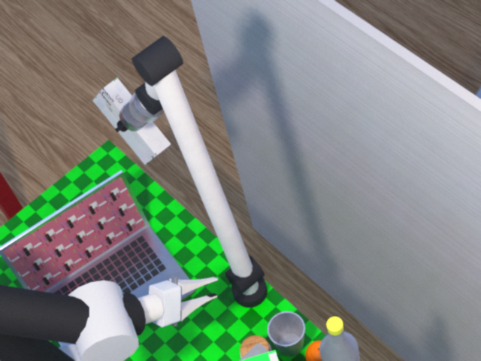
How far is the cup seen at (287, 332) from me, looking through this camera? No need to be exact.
7 feet
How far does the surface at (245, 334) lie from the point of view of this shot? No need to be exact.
7 feet
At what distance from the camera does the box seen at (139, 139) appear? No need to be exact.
7 feet
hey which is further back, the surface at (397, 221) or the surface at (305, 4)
The surface at (397, 221)
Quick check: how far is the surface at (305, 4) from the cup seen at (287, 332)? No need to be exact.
2 feet
